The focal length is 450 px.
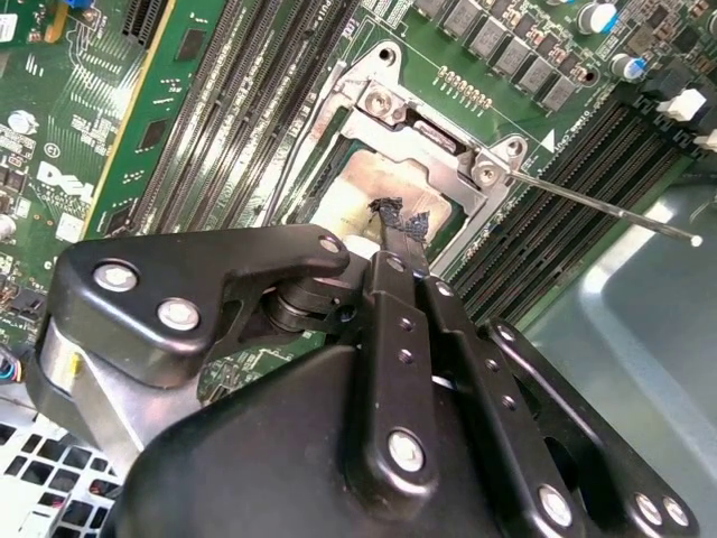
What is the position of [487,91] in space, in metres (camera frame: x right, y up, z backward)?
(0.044, 0.059, -0.149)

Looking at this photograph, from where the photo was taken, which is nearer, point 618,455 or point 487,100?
point 618,455

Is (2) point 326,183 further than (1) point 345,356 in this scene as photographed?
Yes

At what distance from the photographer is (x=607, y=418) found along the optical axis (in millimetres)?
152

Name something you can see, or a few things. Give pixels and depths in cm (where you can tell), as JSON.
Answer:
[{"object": "cpu cover", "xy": [443, 135], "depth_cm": 15.3}, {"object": "thin metal lever", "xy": [594, 206]}]

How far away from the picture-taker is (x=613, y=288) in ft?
0.585

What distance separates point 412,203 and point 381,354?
9.1 centimetres

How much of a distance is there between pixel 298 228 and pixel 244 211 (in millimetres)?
60

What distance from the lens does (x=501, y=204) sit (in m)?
0.171

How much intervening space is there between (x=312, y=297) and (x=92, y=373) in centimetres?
5.2

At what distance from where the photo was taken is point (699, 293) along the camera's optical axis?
0.147 m

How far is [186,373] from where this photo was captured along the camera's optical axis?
6.9 cm

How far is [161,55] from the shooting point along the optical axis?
11.4 cm

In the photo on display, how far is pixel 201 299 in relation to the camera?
75mm

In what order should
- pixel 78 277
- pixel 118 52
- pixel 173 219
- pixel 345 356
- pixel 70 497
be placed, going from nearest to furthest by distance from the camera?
pixel 78 277 → pixel 345 356 → pixel 118 52 → pixel 173 219 → pixel 70 497

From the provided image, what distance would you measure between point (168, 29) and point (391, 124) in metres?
0.073

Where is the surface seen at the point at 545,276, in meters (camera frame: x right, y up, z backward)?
(0.079, -0.004, -0.186)

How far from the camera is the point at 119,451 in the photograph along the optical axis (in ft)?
0.213
